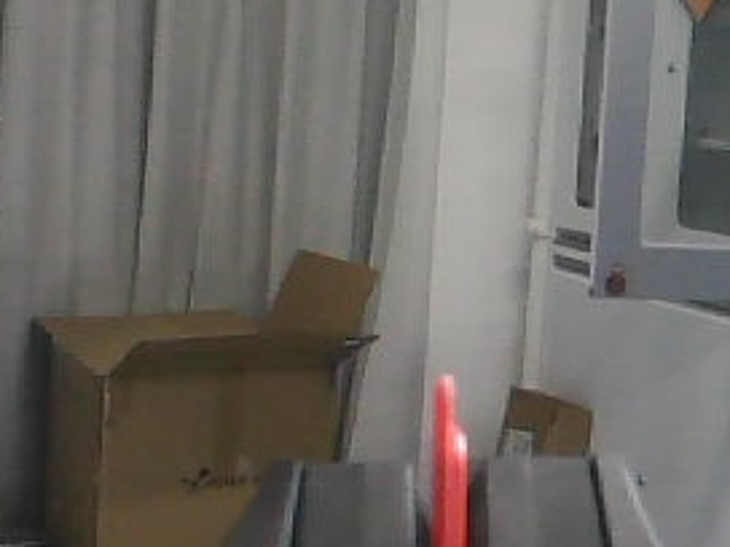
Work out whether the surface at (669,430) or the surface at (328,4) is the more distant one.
surface at (328,4)
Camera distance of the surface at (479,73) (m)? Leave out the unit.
3.30
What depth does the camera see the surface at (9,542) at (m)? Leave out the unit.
3.00
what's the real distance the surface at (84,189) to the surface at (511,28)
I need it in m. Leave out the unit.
1.12
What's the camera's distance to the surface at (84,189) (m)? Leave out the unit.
3.12
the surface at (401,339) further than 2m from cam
yes
